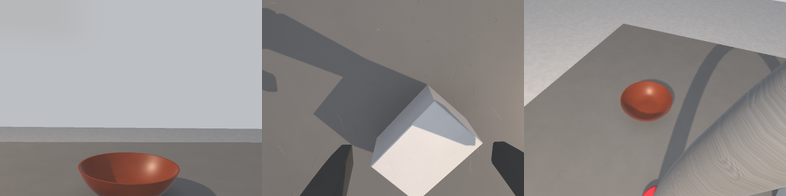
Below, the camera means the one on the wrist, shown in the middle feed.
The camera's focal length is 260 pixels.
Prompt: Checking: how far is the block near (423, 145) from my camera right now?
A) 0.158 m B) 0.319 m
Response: A) 0.158 m

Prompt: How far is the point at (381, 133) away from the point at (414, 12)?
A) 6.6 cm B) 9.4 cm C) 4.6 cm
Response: B) 9.4 cm

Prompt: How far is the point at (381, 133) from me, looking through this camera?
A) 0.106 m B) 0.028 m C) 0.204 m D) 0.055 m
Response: C) 0.204 m

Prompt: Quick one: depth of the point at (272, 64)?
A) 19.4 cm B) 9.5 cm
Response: A) 19.4 cm

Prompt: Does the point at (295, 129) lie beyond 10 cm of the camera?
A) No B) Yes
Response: B) Yes

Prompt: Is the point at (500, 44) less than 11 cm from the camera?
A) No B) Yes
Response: A) No

